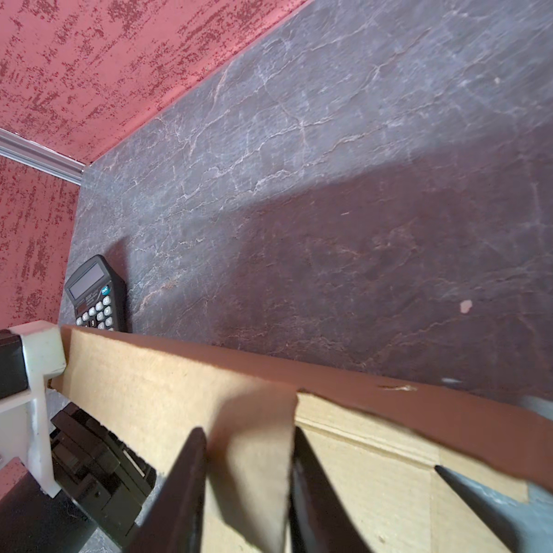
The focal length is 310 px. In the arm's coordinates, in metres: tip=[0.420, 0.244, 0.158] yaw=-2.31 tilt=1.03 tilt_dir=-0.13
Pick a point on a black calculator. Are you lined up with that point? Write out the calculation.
Black calculator: pixel (95, 286)
Where the gripper would land if it went straight down: (238, 446)
Error right in the picture ≈ -0.377 m
Error up in the picture ≈ 0.135 m
Picture right, in the arm's axes = (cos(yaw), sin(yaw)) = (cos(-2.31), sin(-2.31)) = (-0.674, -0.739)
Picture up, in the arm's axes = (-sin(yaw), cos(yaw)) = (0.739, -0.674)
Move = error right · picture right + error up · picture up = -0.377 · (-0.674, -0.739) + 0.135 · (0.739, -0.674) = (0.354, 0.188) m
Target = tip + move = (0.420, 0.244) + (0.354, 0.188) = (0.774, 0.432) m
Length of the move = √(0.354² + 0.188²) = 0.401 m
Lined up (within 0.02 m)? 0.401 ≥ 0.02, so no
